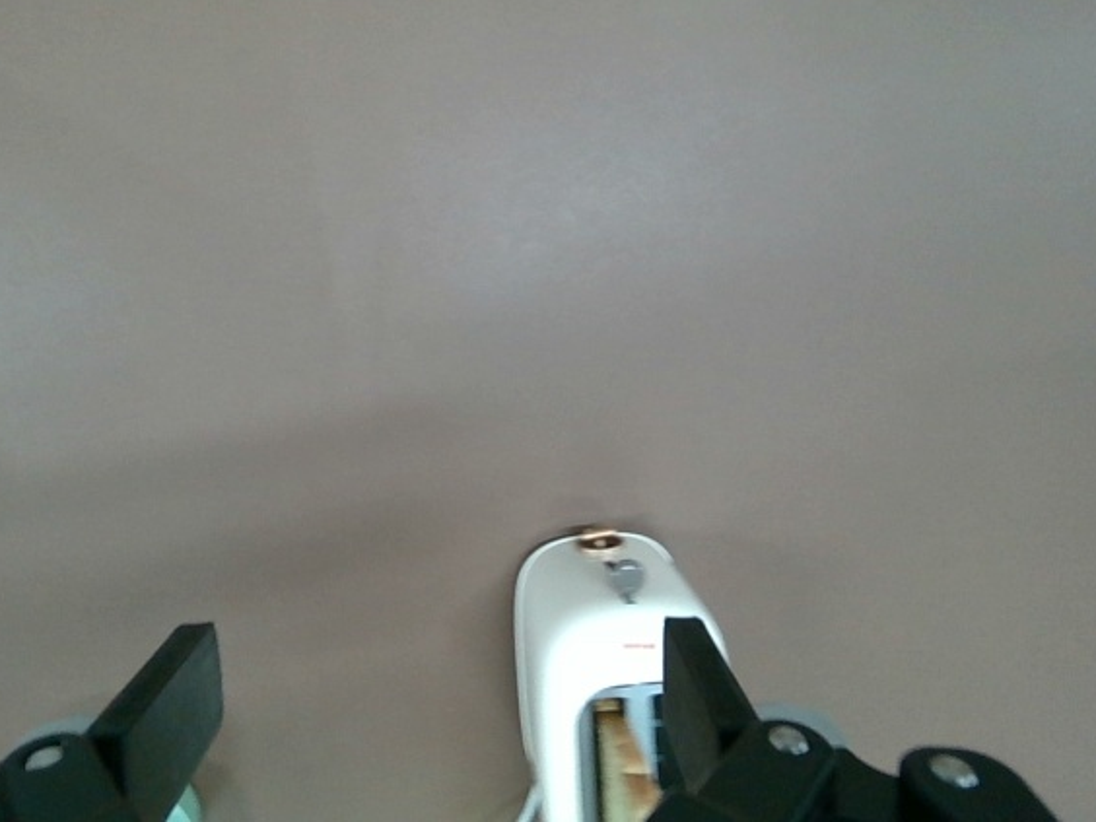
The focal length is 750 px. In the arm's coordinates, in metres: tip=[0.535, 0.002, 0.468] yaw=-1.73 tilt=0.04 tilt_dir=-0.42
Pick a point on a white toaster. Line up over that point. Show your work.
White toaster: pixel (616, 665)
Going straight down, the gripper lands at: (469, 385)
Offset right in the image ≈ 0.098 m
Offset up in the image ≈ -0.174 m
Image right, in the arm's axes = (cos(yaw), sin(yaw)) = (cos(-1.73), sin(-1.73)) = (-0.159, -0.987)
Image up, in the arm's axes = (-sin(yaw), cos(yaw)) = (0.987, -0.159)
Move = offset right × image right + offset up × image up = 0.098 × (-0.159, -0.987) + (-0.174) × (0.987, -0.159) = (-0.187, -0.069) m
Target = tip + move = (0.535, 0.002) + (-0.187, -0.069) = (0.348, -0.067) m
Distance to move = √((-0.187)² + (-0.069)²) = 0.199 m
Lined up before the move (within 0.02 m)? 0.199 ≥ 0.02, so no
